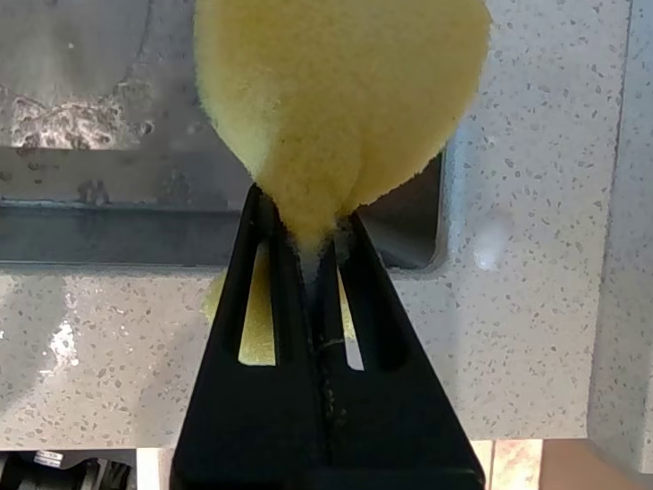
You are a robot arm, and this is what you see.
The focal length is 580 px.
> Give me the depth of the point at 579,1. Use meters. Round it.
0.34 meters
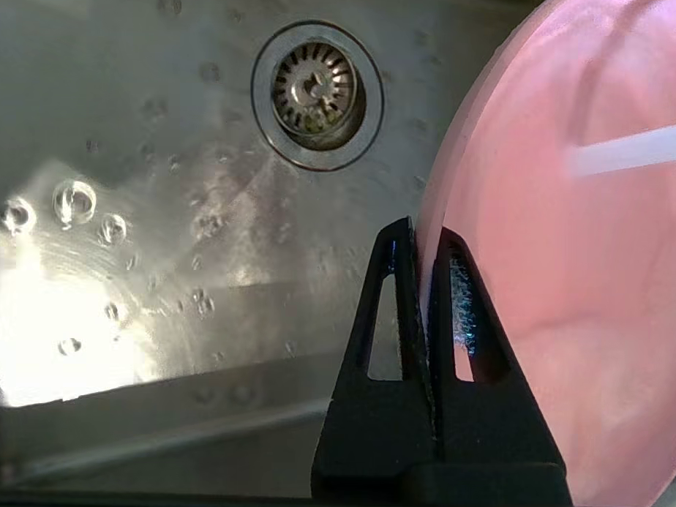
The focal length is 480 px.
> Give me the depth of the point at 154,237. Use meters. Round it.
0.32 meters
